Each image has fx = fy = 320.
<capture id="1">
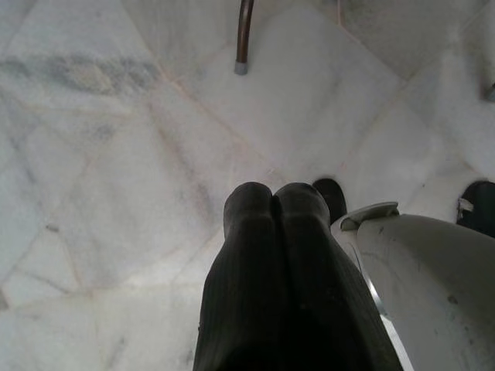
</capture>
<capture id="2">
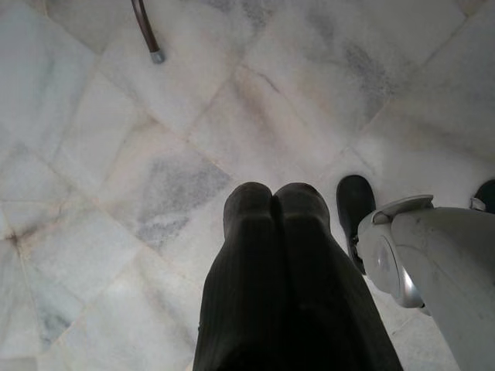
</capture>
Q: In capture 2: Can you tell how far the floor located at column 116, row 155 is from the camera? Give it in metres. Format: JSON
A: {"answer_m": 0.707}
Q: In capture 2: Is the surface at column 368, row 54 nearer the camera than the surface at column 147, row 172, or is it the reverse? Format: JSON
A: {"answer": "surface at column 368, row 54"}
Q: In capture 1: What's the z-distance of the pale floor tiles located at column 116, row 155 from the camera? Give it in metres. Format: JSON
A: {"answer_m": 0.657}
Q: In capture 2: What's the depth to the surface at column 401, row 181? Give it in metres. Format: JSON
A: {"answer_m": 0.600}
